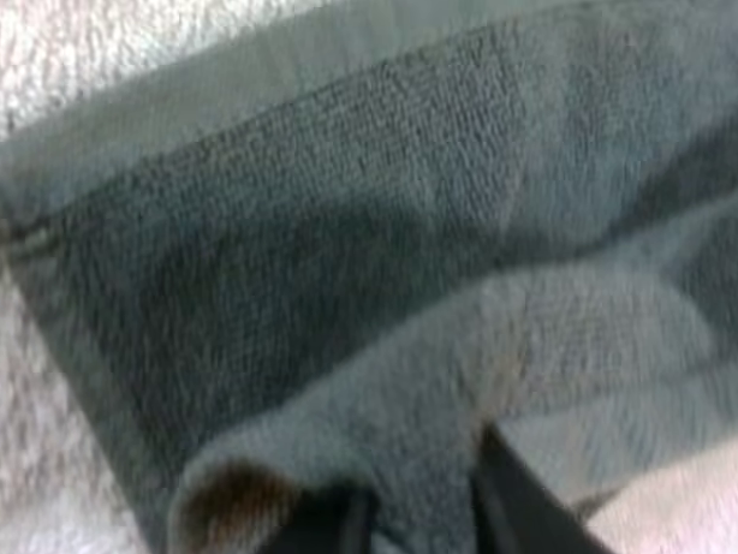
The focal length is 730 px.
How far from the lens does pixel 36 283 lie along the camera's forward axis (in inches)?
3.76

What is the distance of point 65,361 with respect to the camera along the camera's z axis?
10.5 centimetres

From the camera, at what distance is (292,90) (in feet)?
0.360

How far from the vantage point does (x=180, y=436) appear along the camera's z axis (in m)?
0.110

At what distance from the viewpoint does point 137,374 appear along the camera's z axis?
105 mm

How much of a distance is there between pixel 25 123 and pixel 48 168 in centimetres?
1.4

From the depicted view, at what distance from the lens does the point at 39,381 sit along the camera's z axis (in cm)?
12.6

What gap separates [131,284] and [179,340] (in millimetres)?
11

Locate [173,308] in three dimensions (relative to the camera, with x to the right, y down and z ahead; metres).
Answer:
(-0.028, 0.004, 0.106)

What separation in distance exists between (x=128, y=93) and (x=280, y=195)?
25mm

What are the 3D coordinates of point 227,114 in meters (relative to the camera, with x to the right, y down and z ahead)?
(-0.020, -0.023, 0.105)

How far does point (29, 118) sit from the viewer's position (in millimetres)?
106

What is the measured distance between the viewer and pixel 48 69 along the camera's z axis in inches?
4.80

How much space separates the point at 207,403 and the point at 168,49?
0.200ft

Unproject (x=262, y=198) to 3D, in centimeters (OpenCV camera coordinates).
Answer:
(-1.6, -1.1, 10.8)

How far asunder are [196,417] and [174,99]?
1.82 inches

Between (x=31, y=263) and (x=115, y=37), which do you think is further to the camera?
(x=115, y=37)

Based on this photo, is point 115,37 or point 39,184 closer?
point 39,184

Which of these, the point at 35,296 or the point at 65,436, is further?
the point at 65,436

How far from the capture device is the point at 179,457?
0.361 feet
